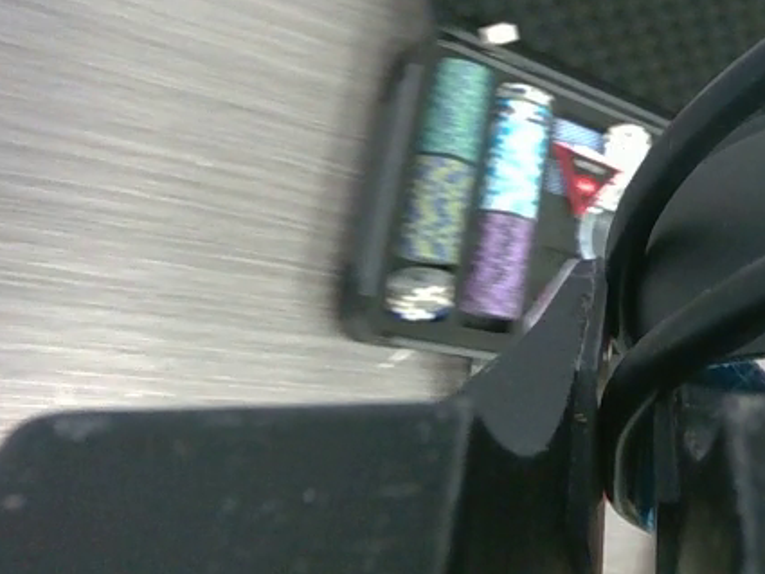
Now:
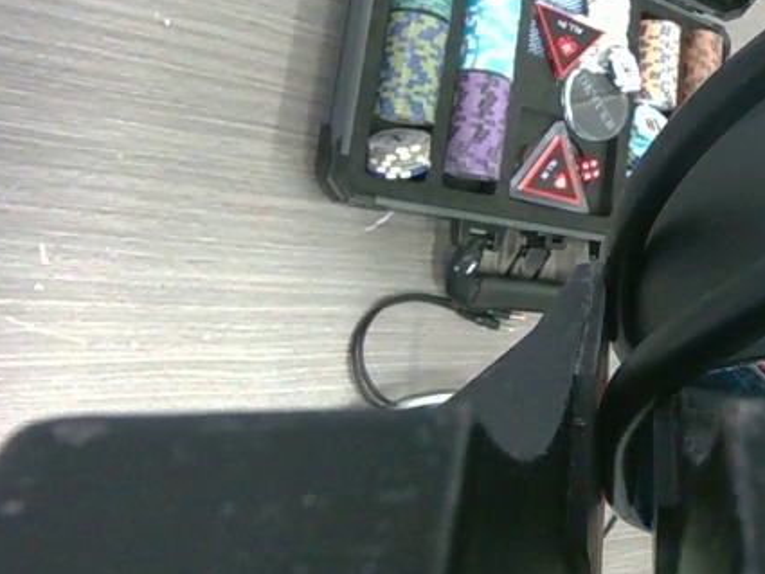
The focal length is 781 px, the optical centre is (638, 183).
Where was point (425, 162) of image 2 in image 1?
[446, 303]
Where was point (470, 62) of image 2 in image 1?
[490, 202]
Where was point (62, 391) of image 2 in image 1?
hidden
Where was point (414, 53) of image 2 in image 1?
[439, 195]
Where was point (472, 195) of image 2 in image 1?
[488, 334]
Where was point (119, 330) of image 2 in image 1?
hidden
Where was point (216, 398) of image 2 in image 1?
hidden
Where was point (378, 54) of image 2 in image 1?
[402, 195]
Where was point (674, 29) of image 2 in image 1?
hidden
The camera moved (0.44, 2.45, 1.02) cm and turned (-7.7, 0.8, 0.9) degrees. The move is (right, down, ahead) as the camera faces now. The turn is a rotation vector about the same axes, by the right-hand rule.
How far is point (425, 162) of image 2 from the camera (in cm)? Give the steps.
In image 1: (446, 303)
Lens distortion: small
Without the rotation = (446, 303) rotated by (7.7, -0.8, -0.9) degrees = (438, 200)
Disparity in y = 200 - 162 = 38 px
Pixels from centre = 200 - 183 = 17 px
Depth = (focal length · move down - pixels from centre · move ahead) / disparity = (781 · 2.45 - 17 · 1.02) / 38 = (1913.45 - 17.34) / 38 = 1896.11 / 38 = 49.9 cm
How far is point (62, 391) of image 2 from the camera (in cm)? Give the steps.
In image 1: hidden, so can't triangulate
Depth ≈ 41.2 cm
